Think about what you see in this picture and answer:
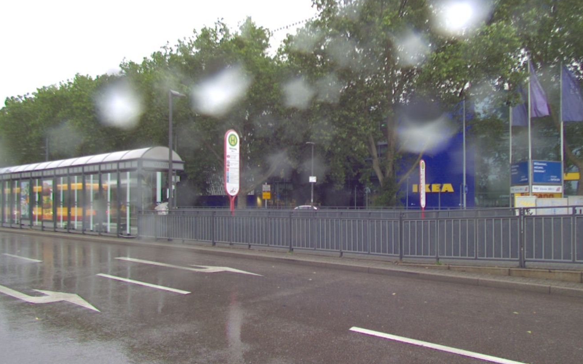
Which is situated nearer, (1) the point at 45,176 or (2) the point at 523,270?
(2) the point at 523,270

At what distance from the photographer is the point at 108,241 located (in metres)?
14.8

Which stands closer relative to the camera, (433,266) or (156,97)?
(433,266)

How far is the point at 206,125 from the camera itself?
136ft

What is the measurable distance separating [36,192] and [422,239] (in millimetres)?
19047

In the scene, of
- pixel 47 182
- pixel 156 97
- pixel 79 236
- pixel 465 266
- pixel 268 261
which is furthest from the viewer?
pixel 156 97

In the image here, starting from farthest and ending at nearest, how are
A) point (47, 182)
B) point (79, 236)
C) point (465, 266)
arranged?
point (47, 182) > point (79, 236) > point (465, 266)

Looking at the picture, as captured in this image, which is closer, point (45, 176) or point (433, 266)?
point (433, 266)

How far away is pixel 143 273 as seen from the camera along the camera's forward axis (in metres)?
14.4

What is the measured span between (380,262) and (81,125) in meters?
54.3

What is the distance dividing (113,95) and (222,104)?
2298 cm

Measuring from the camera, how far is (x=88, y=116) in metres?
52.8

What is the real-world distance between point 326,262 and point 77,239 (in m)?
11.3

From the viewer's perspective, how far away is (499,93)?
27681mm

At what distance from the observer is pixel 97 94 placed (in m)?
54.3

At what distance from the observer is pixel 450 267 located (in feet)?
25.3

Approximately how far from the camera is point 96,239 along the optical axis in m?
15.6

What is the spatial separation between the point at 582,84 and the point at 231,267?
3755cm

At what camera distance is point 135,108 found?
3984 cm

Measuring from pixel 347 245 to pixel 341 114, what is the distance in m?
23.3

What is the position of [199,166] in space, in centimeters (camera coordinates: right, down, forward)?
(-1022, -169, 4966)

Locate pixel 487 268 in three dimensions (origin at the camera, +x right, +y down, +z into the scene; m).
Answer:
(3.25, 1.40, 7.33)

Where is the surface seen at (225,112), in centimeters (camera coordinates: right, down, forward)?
(-600, -613, 4083)
